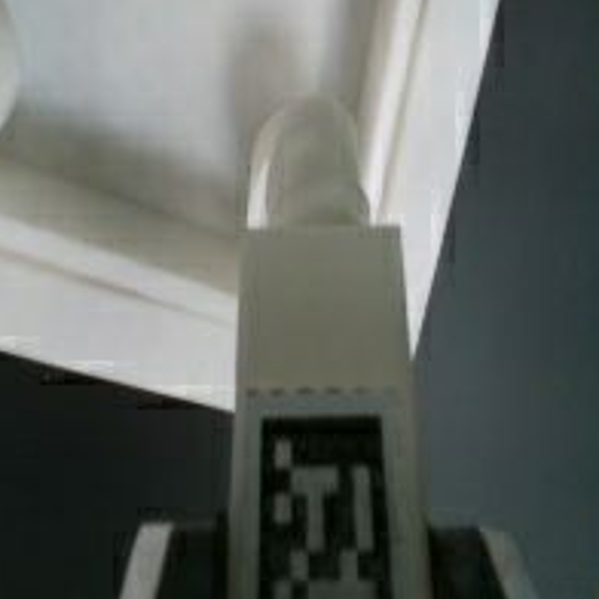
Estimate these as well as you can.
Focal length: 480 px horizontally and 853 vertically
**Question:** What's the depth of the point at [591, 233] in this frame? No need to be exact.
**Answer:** 201 millimetres

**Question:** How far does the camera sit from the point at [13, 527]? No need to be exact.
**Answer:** 220 millimetres

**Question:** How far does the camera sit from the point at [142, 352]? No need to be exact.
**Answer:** 169 millimetres

